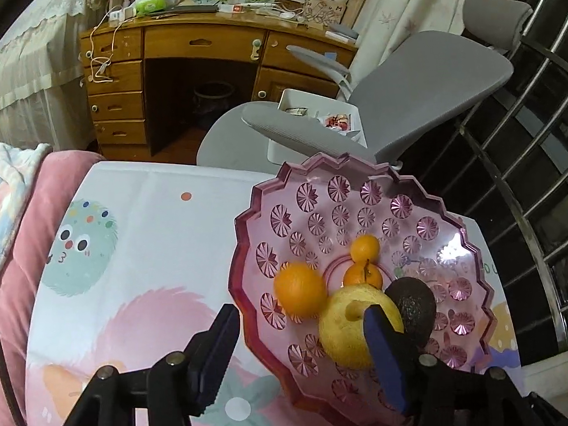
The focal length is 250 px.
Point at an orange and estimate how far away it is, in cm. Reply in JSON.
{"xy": [300, 290], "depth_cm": 17.5}
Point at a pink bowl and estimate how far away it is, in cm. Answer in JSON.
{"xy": [259, 221], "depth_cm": 19.8}
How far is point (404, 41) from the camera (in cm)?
55.2
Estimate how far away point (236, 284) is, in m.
0.15
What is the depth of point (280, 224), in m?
0.22
